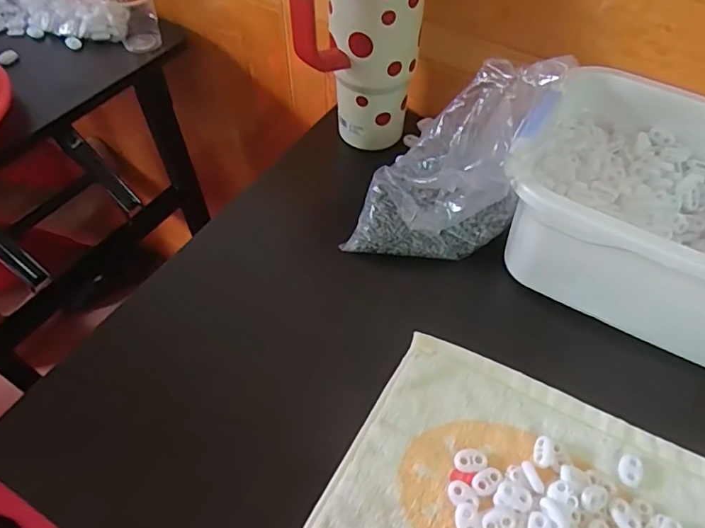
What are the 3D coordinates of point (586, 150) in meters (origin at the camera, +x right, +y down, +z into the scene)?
(0.199, -0.097, 0.425)

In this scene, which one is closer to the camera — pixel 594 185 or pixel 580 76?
pixel 594 185

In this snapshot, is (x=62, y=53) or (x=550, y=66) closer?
(x=550, y=66)

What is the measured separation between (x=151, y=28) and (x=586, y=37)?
54.8 centimetres

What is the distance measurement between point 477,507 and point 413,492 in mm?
42

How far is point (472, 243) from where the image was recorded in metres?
0.449

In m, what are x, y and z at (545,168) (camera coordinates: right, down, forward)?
(0.155, -0.077, 0.402)

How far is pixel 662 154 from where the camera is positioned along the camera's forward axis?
1.410 ft

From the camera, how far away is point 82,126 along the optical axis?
1.006 meters

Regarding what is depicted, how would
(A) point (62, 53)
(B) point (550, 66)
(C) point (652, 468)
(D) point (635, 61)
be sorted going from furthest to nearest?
(A) point (62, 53), (D) point (635, 61), (B) point (550, 66), (C) point (652, 468)

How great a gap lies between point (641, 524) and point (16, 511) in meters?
0.818

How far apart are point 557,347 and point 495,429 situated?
0.537 feet

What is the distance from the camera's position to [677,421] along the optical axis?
0.449 meters

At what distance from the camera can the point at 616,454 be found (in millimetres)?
349

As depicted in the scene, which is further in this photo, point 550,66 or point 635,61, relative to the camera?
point 635,61

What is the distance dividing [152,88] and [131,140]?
408 millimetres

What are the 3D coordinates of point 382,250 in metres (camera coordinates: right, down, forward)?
(0.027, -0.012, 0.459)

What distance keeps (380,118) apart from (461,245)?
0.163 m

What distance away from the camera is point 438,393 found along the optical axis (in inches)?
14.89

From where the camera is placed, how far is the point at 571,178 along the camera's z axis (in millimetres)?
387

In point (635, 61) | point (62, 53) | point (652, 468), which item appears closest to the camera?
point (652, 468)

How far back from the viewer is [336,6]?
44.5cm

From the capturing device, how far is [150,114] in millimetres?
748
